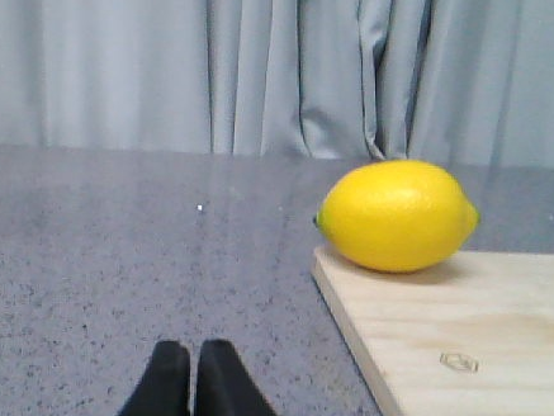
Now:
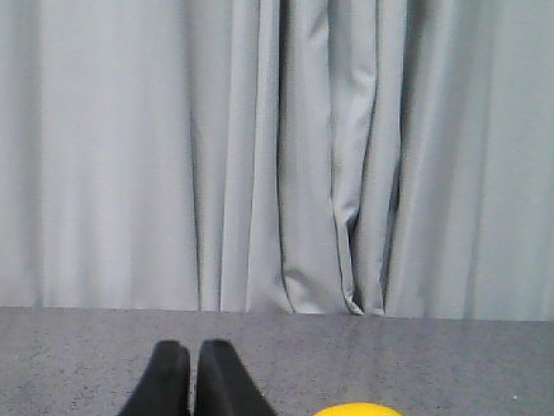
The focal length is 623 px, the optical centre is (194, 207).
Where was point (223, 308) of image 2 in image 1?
[236, 150]
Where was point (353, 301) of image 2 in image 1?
[374, 143]
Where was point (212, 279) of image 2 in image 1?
[225, 119]
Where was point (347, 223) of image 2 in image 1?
[374, 51]
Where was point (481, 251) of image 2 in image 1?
[513, 94]
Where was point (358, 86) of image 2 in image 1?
out of view
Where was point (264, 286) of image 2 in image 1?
[280, 125]
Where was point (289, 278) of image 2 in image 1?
[307, 120]
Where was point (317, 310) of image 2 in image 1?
[336, 154]
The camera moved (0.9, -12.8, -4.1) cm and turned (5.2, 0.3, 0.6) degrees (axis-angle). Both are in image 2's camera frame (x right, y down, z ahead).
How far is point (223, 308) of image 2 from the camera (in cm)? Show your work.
In image 1: (236, 150)
Lens distortion: small
With the camera's turn undone = (236, 150) rotated by (-5.2, -0.3, -0.6) degrees = (232, 206)
Parallax in y = 206 - 308 = -102 px
Pixels from centre = 206 - 207 = -1 px
Depth = (focal length * move down - pixels from centre * move ahead) / parallax = (623 * (-12.8) - (-1) * (-4.1)) / (-102) = (-7974.4 - 4.1) / (-102) = -7978.5 / (-102) = 78.2 cm
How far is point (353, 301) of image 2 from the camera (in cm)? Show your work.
In image 1: (374, 143)
Lens distortion: small
With the camera's turn undone = (374, 143) rotated by (-5.2, -0.3, -0.6) degrees = (369, 198)
Parallax in y = 198 - 301 = -103 px
Pixels from centre = 198 - 207 = -9 px
Depth = (focal length * move down - pixels from centre * move ahead) / parallax = (623 * (-12.8) - (-9) * (-4.1)) / (-103) = (-7974.4 - 36.9) / (-103) = -8011.3 / (-103) = 77.8 cm
